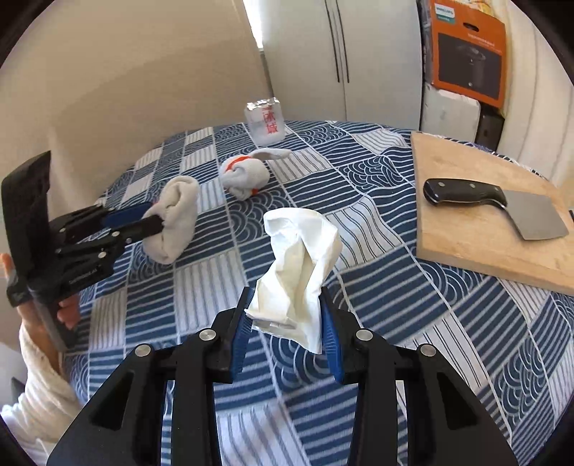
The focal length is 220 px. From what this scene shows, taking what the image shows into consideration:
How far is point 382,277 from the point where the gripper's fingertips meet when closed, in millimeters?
92

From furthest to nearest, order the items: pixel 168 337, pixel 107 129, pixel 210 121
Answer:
pixel 210 121, pixel 107 129, pixel 168 337

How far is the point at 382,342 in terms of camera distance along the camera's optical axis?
0.071 metres

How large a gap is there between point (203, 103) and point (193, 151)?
36.3 centimetres

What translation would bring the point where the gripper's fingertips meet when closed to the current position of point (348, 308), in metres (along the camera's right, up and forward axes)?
(0.051, -0.017, 0.030)

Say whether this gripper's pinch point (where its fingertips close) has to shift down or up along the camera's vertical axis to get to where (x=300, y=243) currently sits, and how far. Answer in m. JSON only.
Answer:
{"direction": "up", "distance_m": 0.034}

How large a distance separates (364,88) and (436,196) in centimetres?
131.5

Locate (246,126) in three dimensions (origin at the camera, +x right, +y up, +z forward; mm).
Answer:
(-79, 254, 451)

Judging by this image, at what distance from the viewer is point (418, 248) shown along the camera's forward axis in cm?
17.1

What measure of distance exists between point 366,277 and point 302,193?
129 mm

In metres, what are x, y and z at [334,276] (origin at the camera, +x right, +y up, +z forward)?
(0.044, -0.031, 0.179)

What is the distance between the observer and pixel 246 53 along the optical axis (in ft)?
2.442

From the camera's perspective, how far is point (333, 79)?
1.097 m

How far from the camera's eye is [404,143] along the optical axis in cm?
29.4

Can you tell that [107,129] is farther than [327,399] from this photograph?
Yes

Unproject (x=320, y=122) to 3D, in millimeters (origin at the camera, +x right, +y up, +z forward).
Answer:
(77, 230, 390)

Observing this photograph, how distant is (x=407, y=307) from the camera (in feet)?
0.484

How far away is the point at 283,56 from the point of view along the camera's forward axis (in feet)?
3.498

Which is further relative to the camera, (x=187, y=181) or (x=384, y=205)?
(x=384, y=205)

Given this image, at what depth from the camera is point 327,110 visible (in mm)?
1288

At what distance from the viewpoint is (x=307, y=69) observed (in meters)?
1.099

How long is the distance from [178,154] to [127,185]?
146mm

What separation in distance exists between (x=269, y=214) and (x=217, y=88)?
2.662ft

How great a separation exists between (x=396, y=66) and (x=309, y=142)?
1.173m

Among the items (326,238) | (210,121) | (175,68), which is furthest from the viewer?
(210,121)

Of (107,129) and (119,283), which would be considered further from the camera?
(107,129)

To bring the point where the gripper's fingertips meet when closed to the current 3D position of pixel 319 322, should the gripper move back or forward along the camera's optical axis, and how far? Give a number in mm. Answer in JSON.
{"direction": "back", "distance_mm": 27}
